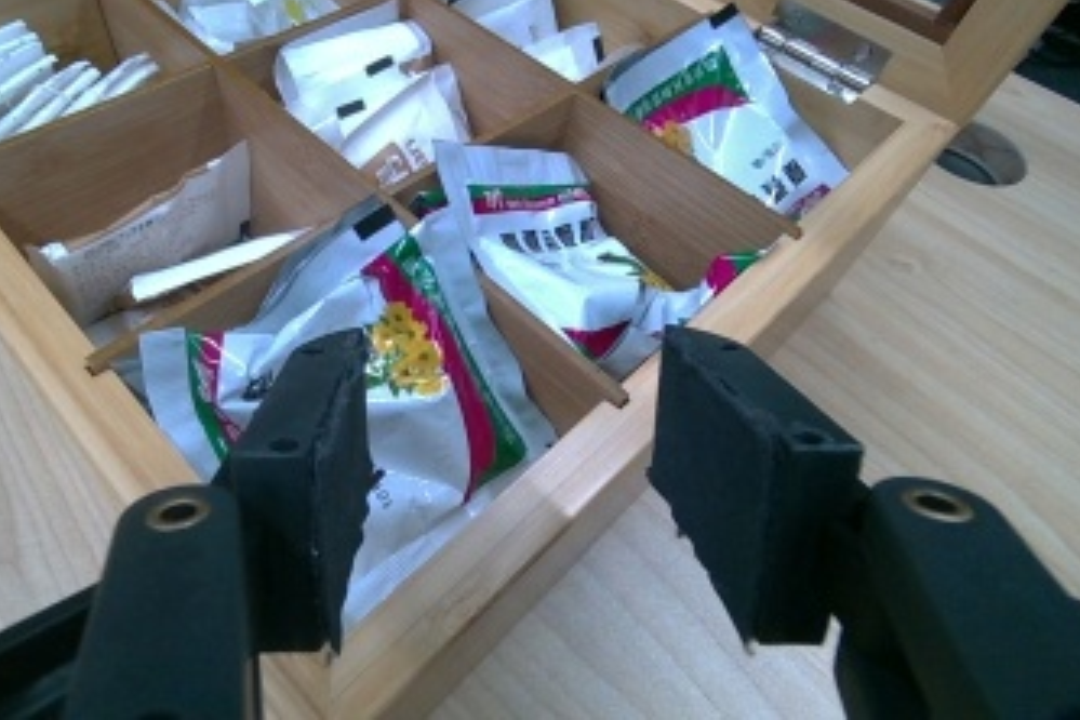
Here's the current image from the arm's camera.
### Does the metal hinge at 838,60 fit in 4 centimetres of space side to side? (yes/no)
yes

### Out of the wooden tea box at 30,192 and the metal hinge at 838,60, which one is the farther away?
metal hinge

### The metal hinge at 838,60, length end to end, in centimeters? Just the number.
4

